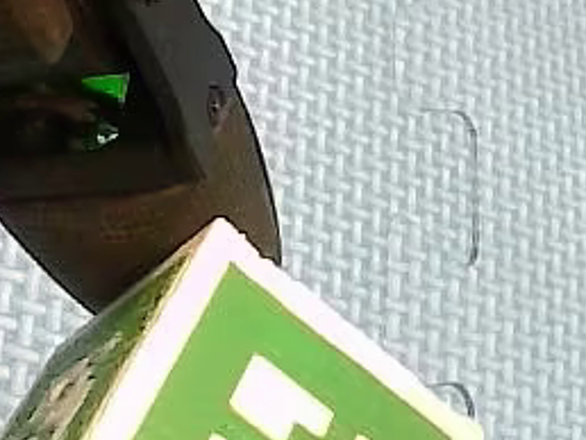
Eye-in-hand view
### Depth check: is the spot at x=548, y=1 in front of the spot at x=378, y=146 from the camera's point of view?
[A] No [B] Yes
A

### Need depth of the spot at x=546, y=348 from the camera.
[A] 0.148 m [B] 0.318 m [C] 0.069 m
B

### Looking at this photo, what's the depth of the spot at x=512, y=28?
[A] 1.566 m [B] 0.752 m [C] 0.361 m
C

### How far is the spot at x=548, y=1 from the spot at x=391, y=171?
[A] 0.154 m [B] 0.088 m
B

